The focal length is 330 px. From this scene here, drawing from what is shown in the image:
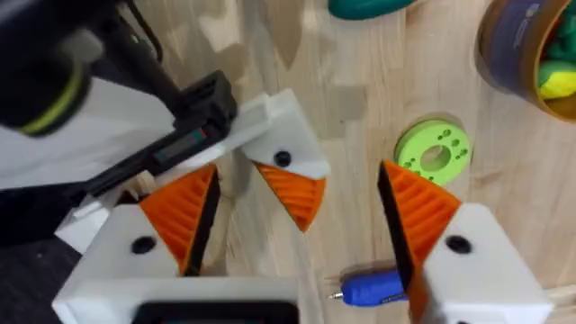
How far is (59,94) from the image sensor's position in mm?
65

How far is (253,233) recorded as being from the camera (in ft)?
1.483

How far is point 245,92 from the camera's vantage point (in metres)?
0.357

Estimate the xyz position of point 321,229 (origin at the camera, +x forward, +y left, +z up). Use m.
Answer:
(0.459, -0.041, -0.101)

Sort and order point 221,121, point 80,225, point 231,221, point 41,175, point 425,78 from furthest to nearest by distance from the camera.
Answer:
point 231,221, point 425,78, point 80,225, point 221,121, point 41,175

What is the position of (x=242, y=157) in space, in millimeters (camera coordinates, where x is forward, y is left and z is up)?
(395, 59, 0)

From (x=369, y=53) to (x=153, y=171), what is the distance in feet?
0.857

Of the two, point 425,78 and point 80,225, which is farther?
point 425,78

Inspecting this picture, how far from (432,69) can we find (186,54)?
0.864 ft

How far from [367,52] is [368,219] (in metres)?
0.227

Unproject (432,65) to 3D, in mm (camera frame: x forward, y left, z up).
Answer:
(361, -154, 101)

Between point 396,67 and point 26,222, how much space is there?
1.649 metres

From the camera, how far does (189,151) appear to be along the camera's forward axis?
171mm

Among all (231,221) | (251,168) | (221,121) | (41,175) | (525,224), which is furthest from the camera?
(525,224)

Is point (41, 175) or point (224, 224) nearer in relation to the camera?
point (41, 175)

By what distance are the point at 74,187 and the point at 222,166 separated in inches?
8.85

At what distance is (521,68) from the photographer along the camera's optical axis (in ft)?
0.931

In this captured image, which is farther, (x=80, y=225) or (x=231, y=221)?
(x=231, y=221)

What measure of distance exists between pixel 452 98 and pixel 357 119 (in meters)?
0.112

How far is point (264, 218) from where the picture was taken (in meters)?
0.441

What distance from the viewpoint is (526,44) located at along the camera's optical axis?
0.896 feet

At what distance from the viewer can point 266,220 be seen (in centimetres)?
44.4

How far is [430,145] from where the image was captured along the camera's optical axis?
0.385 metres
